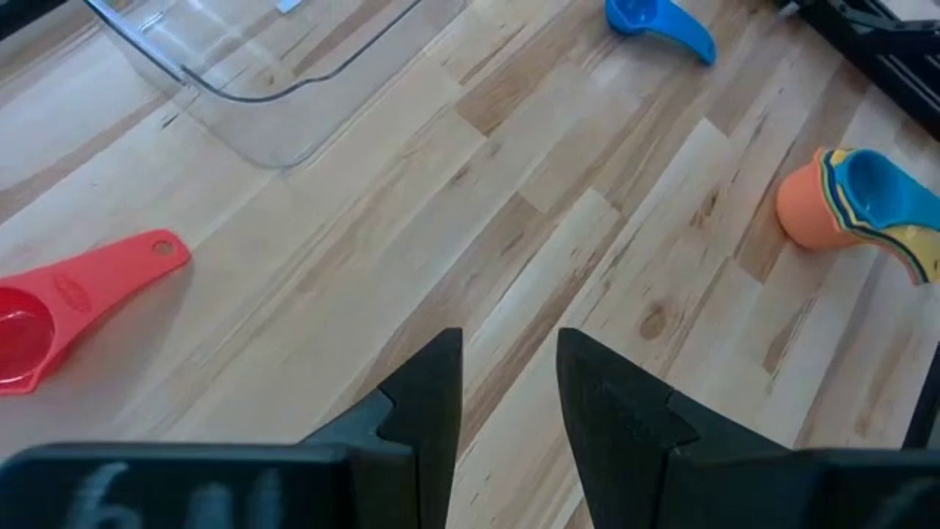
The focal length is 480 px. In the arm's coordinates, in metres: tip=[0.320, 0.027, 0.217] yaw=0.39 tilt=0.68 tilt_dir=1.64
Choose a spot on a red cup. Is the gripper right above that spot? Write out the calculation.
Red cup: at (75, 296)
Where the gripper would land: (404, 390)
Error right in the picture ≈ -0.190 m
Error up in the picture ≈ 0.048 m
Picture right, in the arm's axes = (cos(yaw), sin(yaw)) = (cos(0.39), sin(0.39)) = (0.925, 0.380)
Picture up, in the arm's axes = (-sin(yaw), cos(yaw)) = (-0.380, 0.925)
Move = error right · picture right + error up · picture up = -0.190 · (0.925, 0.380) + 0.048 · (-0.380, 0.925) = (-0.194, -0.028) m
New position = tip + move = (0.320, 0.027) + (-0.194, -0.028) = (0.126, -0.001) m
Length of the move = √((-0.194)² + (-0.028)²) = 0.196 m
Lined up (within 0.02 m)? 0.196 ≥ 0.02, so no
